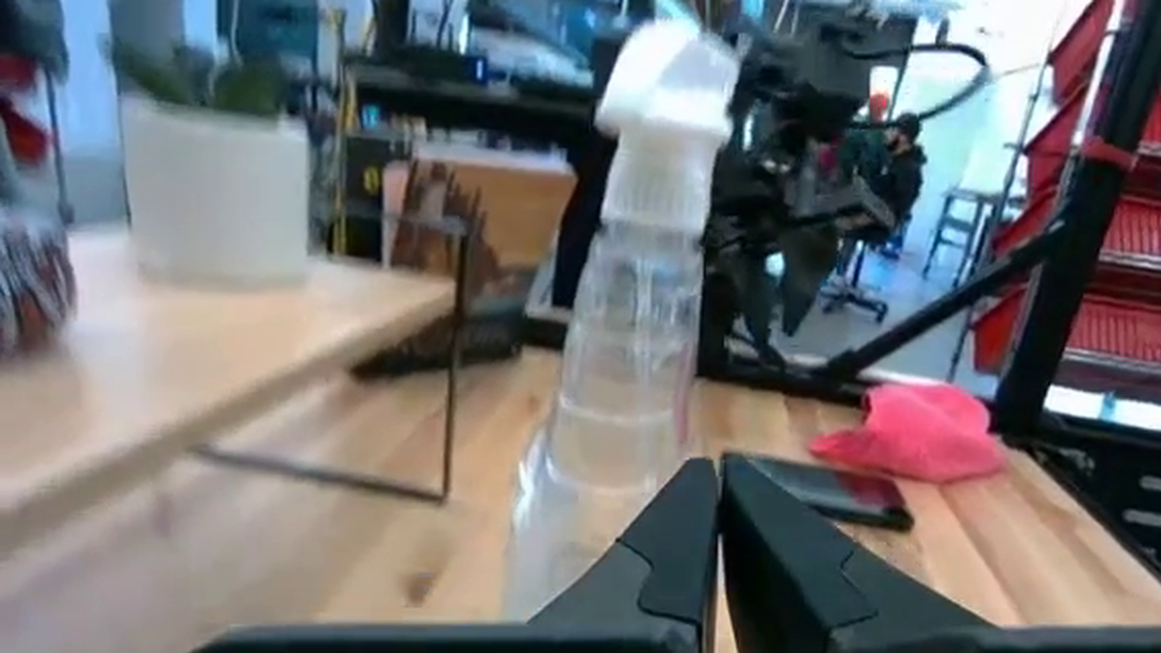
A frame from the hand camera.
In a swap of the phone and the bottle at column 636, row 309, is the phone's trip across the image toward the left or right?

left

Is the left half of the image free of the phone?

yes

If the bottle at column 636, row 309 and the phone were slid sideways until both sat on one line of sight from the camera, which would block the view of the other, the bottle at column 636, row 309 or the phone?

the bottle

